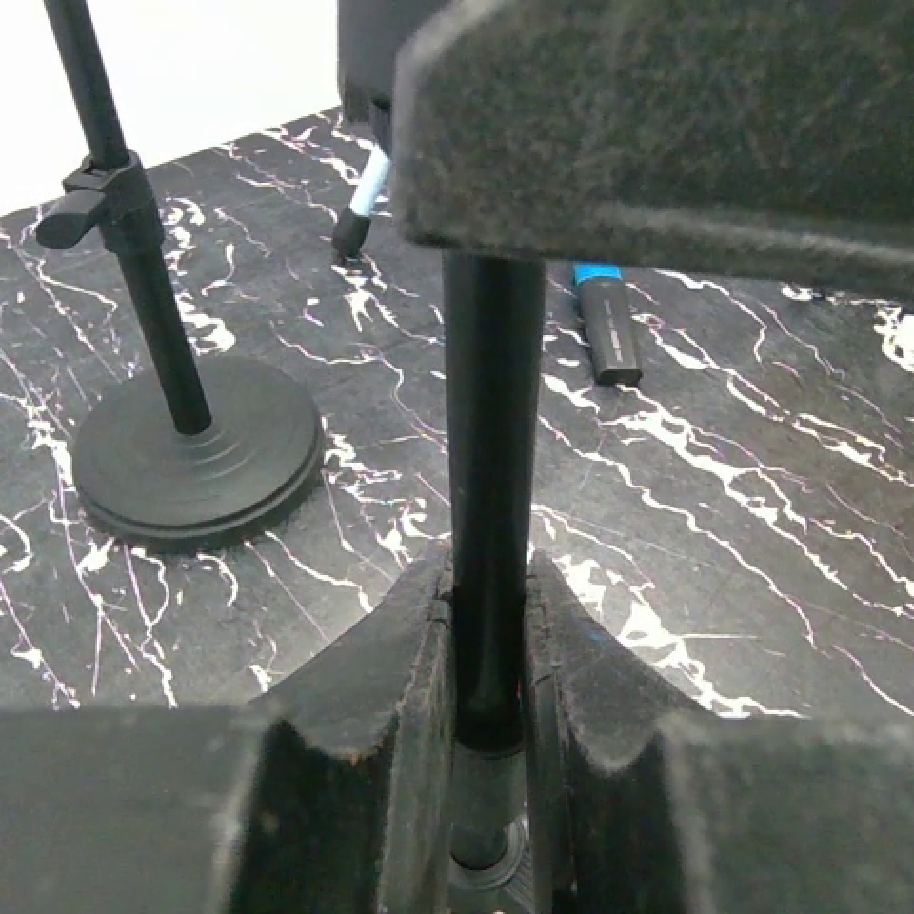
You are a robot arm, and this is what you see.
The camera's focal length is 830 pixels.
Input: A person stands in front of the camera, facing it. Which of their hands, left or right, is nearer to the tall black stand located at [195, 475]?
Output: right
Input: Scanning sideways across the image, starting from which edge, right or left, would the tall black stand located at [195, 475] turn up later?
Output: right
